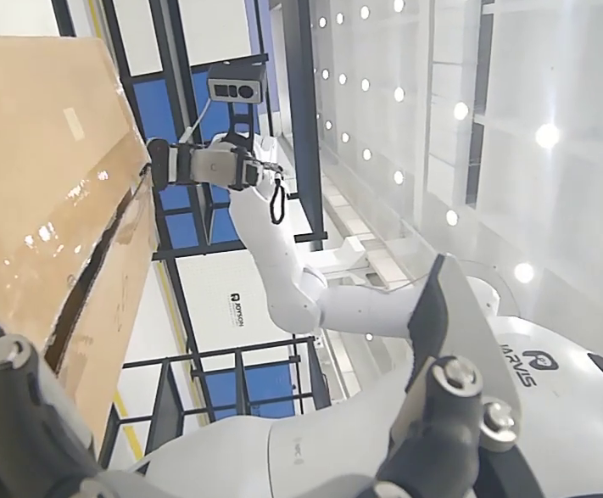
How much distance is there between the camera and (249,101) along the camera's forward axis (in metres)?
0.469

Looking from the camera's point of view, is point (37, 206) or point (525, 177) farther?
point (525, 177)

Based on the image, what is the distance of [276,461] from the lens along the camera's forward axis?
521 millimetres

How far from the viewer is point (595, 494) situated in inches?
15.50

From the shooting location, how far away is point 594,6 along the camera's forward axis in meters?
3.550

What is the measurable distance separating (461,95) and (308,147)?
14.639 ft

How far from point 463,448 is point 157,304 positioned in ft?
11.280

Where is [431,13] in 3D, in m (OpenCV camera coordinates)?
(1.563, -2.839, 5.033)

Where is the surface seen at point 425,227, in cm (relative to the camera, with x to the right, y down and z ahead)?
(172.3, -30.0, 602.5)

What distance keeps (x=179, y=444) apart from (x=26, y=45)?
0.564 metres

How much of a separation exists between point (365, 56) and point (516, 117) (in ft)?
8.548

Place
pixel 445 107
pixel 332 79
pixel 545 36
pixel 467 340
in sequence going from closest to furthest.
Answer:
pixel 467 340 → pixel 545 36 → pixel 445 107 → pixel 332 79

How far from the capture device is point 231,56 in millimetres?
2759

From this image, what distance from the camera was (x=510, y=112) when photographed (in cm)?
453.4

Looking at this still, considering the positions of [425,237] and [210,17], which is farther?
[425,237]

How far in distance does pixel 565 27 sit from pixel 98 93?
4.691 metres

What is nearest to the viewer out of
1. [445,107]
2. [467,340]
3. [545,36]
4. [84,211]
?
[467,340]

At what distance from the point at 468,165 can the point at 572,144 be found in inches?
50.52

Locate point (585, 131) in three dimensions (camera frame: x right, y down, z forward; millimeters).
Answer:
(2528, -1053, 3905)

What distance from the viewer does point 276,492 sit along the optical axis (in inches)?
19.37

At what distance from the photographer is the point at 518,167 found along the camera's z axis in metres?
4.619

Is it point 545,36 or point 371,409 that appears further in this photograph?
point 545,36

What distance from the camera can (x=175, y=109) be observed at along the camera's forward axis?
978 millimetres
